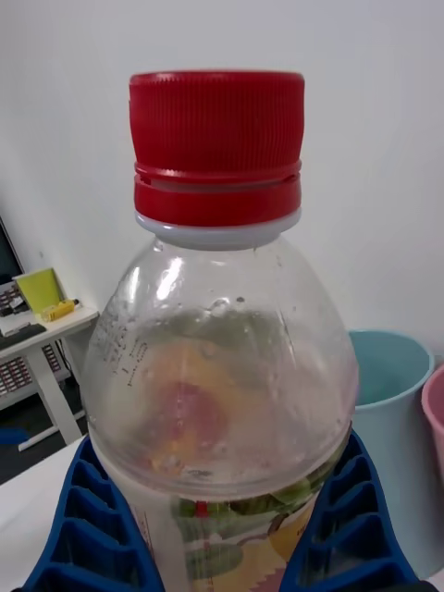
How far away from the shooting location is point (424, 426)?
1.079 ft

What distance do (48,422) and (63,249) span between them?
5.379 feet

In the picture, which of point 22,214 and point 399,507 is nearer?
point 399,507

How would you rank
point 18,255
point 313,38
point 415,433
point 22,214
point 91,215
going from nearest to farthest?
point 415,433, point 313,38, point 91,215, point 22,214, point 18,255

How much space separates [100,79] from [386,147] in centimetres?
69.1

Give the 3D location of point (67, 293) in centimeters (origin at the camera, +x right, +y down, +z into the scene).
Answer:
(-82.5, -2.8, 199.5)

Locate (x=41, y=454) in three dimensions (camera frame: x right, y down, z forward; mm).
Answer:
(-1138, 1003, 2315)

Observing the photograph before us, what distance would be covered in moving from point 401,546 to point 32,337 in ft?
4.825

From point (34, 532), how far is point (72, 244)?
1.151 metres

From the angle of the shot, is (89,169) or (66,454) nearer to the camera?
(66,454)

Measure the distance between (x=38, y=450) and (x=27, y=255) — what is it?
1360mm

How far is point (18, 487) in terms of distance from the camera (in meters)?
0.726

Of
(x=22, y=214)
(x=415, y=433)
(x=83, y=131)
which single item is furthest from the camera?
(x=22, y=214)

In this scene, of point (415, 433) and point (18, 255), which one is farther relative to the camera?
point (18, 255)

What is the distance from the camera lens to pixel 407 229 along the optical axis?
15.30 inches

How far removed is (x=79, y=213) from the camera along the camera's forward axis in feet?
4.210

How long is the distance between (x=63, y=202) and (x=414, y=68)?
1.327 m

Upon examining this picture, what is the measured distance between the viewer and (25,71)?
1.163 metres

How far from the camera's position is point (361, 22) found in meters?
0.347

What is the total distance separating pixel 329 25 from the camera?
1.215 feet

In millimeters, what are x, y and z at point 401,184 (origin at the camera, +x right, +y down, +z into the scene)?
(191, -119, 375)

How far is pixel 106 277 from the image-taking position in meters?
1.301

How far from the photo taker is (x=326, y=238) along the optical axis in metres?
0.478
